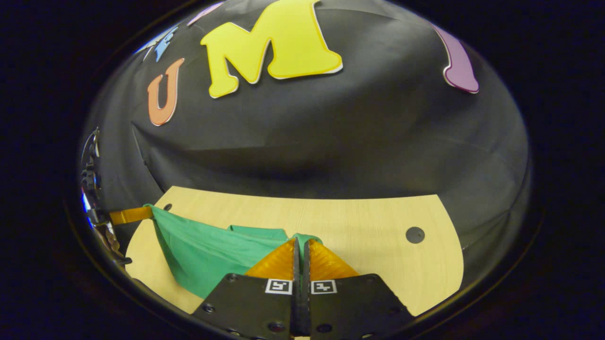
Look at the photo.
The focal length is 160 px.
<question>Which one is more in the foreground, the spot at pixel (x=210, y=204) or the desk @ (x=359, y=226)?</question>
<answer>desk @ (x=359, y=226)</answer>
<question>The spot at pixel (x=265, y=208) vs the spot at pixel (x=280, y=115): is the first one nearer the camera? Write 1 for yes and 0 for no.</question>
<answer>0</answer>
<question>Say whether the spot at pixel (x=249, y=173) sits closer to the lens than the spot at pixel (x=221, y=99) does. Write 1 for yes and 0 for no.</question>
<answer>0</answer>
